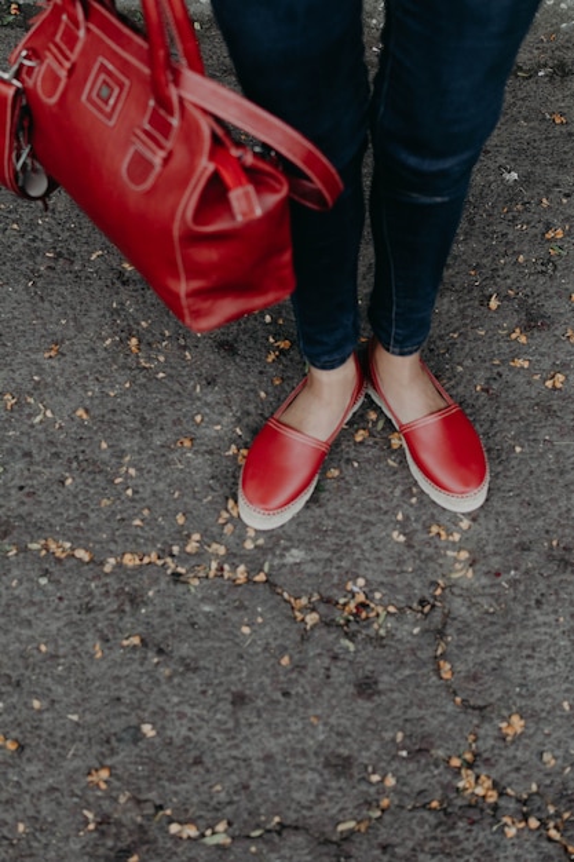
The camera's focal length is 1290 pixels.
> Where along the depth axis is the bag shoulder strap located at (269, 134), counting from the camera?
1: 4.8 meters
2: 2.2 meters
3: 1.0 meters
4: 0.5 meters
3
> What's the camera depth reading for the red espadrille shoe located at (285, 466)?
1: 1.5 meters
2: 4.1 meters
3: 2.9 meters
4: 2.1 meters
1
